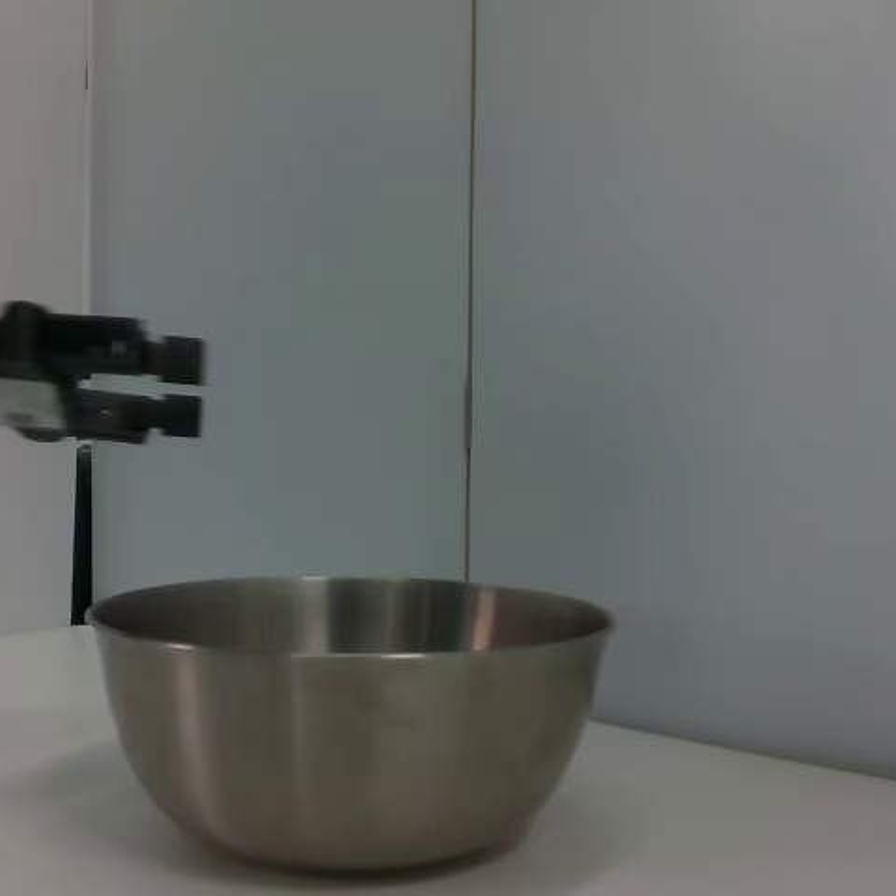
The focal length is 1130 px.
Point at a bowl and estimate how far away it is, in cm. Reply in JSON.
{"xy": [346, 717], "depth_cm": 40.1}
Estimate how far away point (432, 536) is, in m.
0.76
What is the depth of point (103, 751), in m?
0.60
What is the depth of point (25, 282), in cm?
91.5
